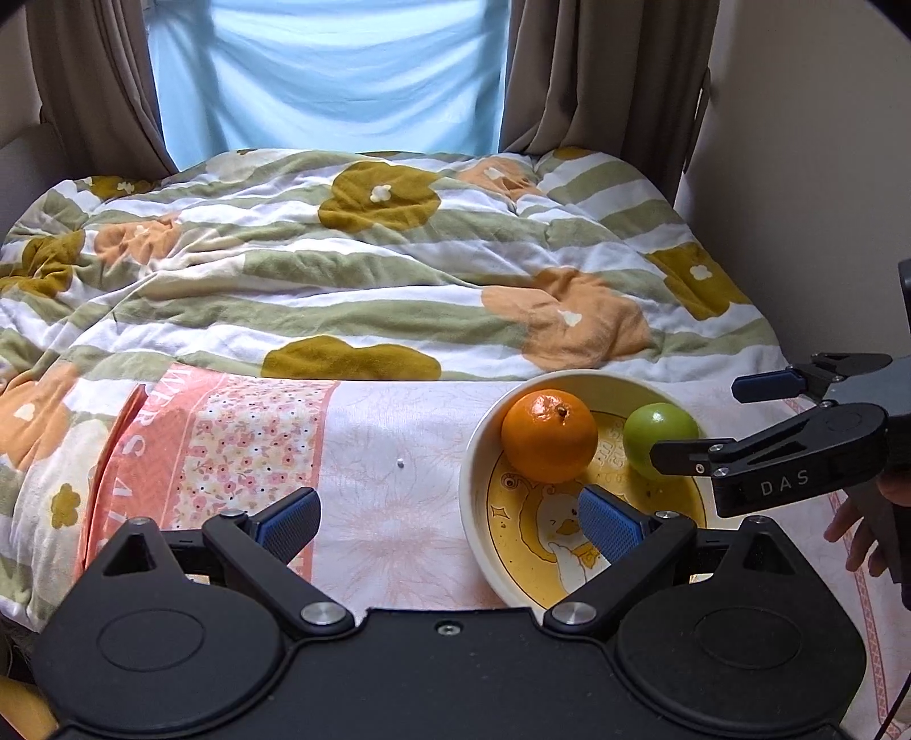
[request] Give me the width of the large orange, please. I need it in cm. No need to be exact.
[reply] 6cm.
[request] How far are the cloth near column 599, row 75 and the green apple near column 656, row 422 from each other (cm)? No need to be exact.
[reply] 106cm.
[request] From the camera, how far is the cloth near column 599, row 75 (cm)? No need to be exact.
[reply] 83cm.
